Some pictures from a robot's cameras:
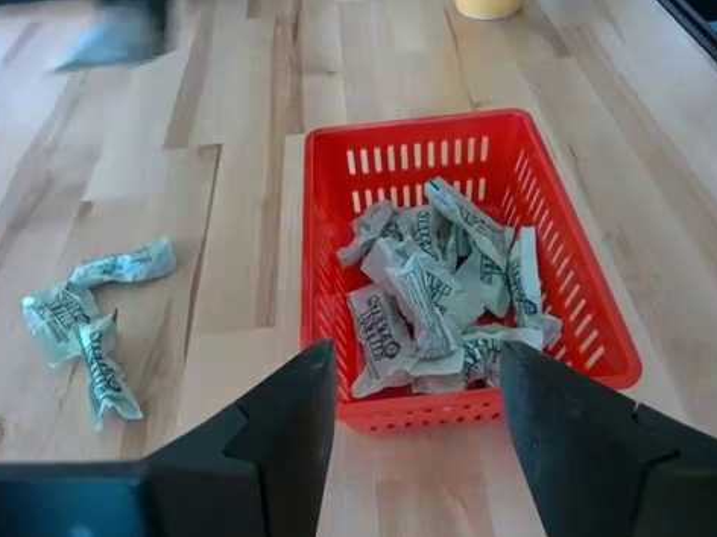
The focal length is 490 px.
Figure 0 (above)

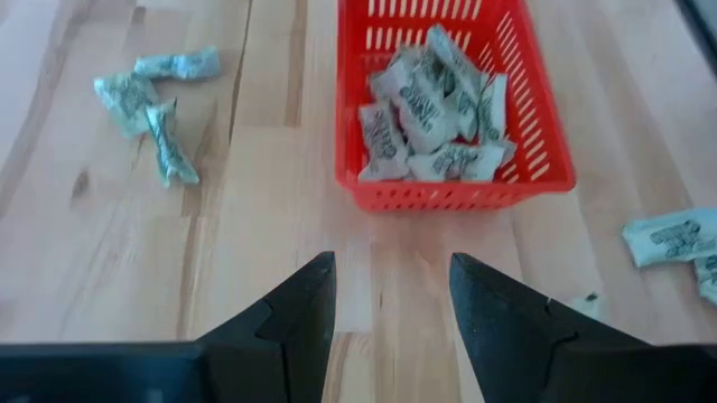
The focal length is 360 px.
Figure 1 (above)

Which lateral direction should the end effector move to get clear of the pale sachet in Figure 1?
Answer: left
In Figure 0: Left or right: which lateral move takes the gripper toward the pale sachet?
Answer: left
